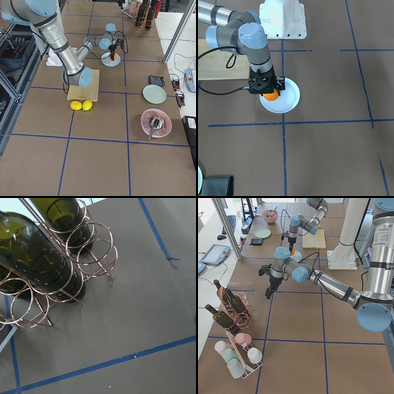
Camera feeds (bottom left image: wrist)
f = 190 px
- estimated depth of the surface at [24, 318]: 0.456 metres
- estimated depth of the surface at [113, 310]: 0.411 metres
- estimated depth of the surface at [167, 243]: 0.423 metres
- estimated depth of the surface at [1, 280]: 0.387 metres
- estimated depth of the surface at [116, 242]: 0.455 metres
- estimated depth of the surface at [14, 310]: 0.470 metres
